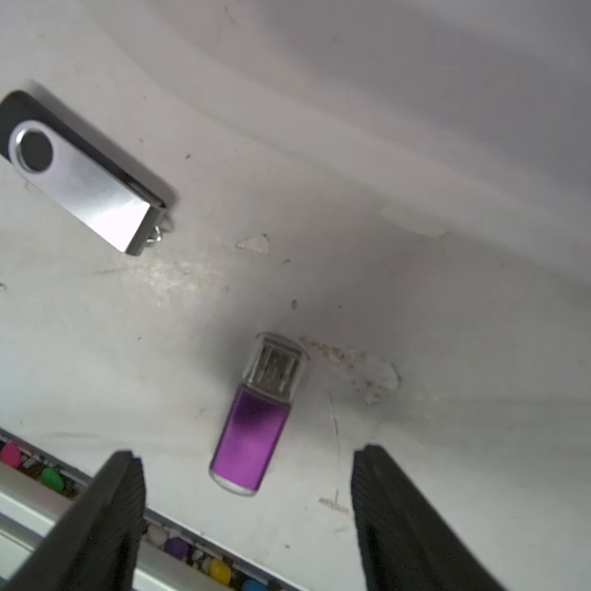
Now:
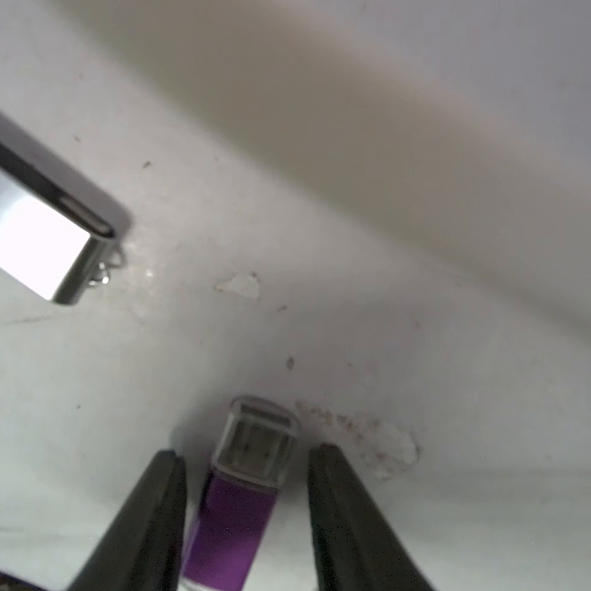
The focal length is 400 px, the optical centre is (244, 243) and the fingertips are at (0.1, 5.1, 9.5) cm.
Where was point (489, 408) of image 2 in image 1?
[455, 345]
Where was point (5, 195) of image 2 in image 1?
[96, 178]
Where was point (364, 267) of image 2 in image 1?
[349, 229]
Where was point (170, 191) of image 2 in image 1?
[203, 175]
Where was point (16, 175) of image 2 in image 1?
[103, 166]
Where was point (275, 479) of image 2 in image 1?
[287, 396]
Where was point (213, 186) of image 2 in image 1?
[234, 170]
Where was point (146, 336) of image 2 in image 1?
[187, 283]
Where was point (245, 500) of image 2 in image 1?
[264, 411]
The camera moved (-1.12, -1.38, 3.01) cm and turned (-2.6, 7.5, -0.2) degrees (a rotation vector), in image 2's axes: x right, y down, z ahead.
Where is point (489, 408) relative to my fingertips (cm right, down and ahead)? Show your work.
In image 1: (455, 345)
Lens distortion: small
Corrected for the turn = (455, 345) rotated by (2.6, -7.5, 0.2) degrees = (390, 321)
Shift in x = 390 - 489 = -99 px
Pixels from centre = 390 - 244 = 146 px
Depth = (focal length * move right - pixels from centre * move ahead) / shift = (400 * (-1.12) - 146 * 3.01) / (-99) = (-448 - 439.46) / (-99) = -887.46 / (-99) = 9.0 cm
Right of the camera: about 5.5 cm
Down from the camera: about 3.5 cm
Offset = (right, down, depth) - fingertips = (5.5, 3.5, 9.0) - (0.1, 5.1, 9.5) = (5.4, -1.6, -0.5) cm
Would closing now pinch that exact spot? no
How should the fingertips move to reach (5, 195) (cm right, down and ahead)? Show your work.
In image 1: (96, 178)
Lens distortion: small, but non-square pixels can throw off triangulation
Depth: about 7.6 cm
Right of the camera = (x - centre x) * depth / focal length = (5 - 244) * 7.6 / 400 = -4.5 cm
Down from the camera = (y - centre y) * depth / focal length = (195 - 243) * 7.6 / 400 = -0.9 cm
Offset = (right, down, depth) - fingertips = (-4.5, -0.9, 7.6) - (0.1, 5.1, 9.5) = (-4.6, -6.0, -1.9) cm
Would closing now pinch that exact spot? no
